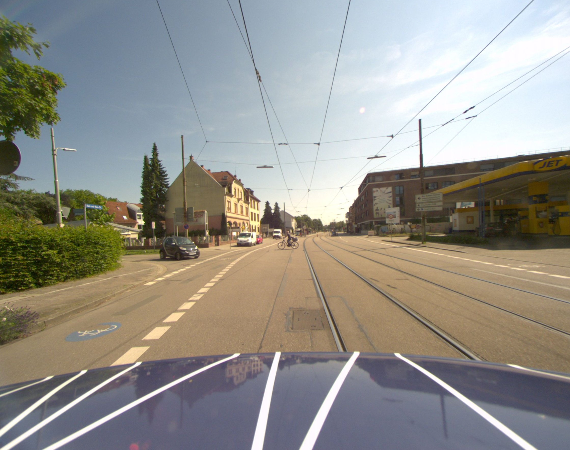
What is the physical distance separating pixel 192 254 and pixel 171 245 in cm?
142

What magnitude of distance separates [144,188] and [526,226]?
53443 millimetres

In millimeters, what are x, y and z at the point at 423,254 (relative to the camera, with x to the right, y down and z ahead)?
(8553, 1854, 14543)

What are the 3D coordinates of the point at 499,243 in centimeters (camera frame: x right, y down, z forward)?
(1594, 144, 1776)

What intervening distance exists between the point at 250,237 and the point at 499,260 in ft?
79.7

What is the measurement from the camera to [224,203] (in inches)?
1699

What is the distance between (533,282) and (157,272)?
13301 millimetres

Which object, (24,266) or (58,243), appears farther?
(58,243)

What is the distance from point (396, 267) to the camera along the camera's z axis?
984 cm

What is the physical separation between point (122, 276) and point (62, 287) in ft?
6.83

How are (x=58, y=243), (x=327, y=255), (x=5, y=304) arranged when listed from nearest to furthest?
(x=5, y=304), (x=58, y=243), (x=327, y=255)

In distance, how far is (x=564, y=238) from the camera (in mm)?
17060

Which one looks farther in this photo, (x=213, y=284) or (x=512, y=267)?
(x=512, y=267)

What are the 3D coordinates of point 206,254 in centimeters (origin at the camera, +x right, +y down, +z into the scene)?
(-688, 257, 2001)

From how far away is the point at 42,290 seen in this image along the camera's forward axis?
23.6 feet

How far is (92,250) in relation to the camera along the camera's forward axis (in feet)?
30.0

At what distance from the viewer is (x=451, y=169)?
6210 centimetres

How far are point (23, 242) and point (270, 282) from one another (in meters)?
7.57

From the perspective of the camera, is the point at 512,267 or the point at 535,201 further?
the point at 535,201

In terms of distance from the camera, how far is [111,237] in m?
10.8

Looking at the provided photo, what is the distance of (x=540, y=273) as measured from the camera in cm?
786

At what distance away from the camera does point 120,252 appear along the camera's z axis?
441 inches

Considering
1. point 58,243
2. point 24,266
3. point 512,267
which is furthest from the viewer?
point 512,267
